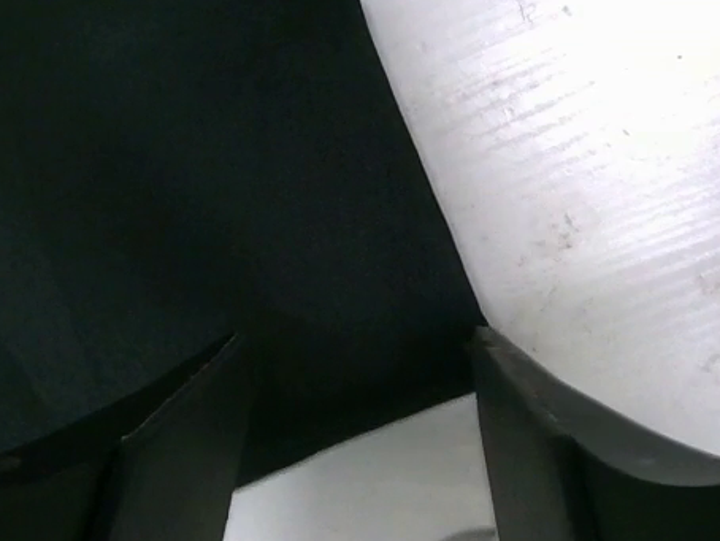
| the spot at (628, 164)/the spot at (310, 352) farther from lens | The spot at (310, 352). |
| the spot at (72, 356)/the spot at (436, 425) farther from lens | The spot at (72, 356). |
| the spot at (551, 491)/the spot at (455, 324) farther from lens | The spot at (455, 324). |
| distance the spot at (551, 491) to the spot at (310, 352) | 107 mm. |
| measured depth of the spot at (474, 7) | 160 mm. |
